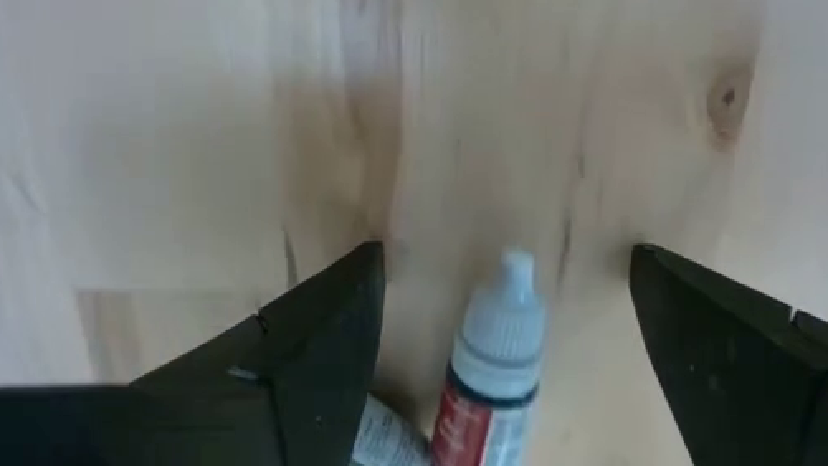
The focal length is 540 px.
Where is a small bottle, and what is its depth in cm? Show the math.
Location: (496, 359)
Endpoints: (451, 359), (537, 378)
Span in pixels = √((537 - 451)² + (378 - 359)²) = 88 px
Actual span ≈ 1.7 cm
Distance = focal length × actual span / span in pixels = 540 × 1.7 / 88 = 10.4 cm
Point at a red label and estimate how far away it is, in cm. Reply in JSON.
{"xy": [463, 422], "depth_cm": 10.7}
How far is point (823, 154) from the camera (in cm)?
10.3
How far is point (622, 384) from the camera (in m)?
0.12
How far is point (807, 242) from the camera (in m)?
0.11
